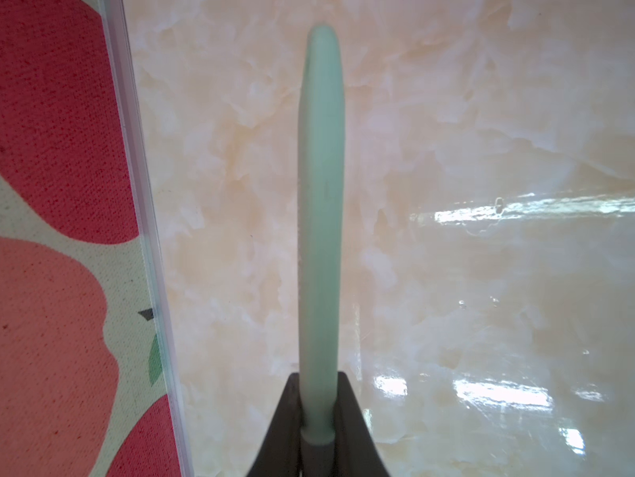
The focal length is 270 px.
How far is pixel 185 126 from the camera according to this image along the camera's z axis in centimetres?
17.4

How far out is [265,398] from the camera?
0.19 metres

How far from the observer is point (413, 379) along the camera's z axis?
0.16 metres

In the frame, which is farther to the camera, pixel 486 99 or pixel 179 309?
pixel 179 309

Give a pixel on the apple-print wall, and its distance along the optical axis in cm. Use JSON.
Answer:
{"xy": [25, 288], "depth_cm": 18.1}

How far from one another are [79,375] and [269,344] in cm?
15.8

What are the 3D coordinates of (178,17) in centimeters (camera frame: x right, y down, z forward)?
(-8.7, -12.9, 16.3)

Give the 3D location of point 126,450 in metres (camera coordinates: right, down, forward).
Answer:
(-0.170, 0.176, 0.240)

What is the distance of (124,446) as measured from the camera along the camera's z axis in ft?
0.78

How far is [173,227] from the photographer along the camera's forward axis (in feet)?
0.62

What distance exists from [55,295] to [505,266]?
0.974 ft

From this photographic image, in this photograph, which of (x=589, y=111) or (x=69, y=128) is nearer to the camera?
(x=589, y=111)

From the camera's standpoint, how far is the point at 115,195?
9.42 inches

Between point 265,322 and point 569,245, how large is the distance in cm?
17.2

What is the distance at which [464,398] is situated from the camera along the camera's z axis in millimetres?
153

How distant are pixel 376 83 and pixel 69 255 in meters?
0.25

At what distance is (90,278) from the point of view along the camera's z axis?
21.8 centimetres

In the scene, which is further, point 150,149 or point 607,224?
point 150,149

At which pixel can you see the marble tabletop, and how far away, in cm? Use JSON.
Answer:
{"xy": [499, 156], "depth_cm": 13.0}
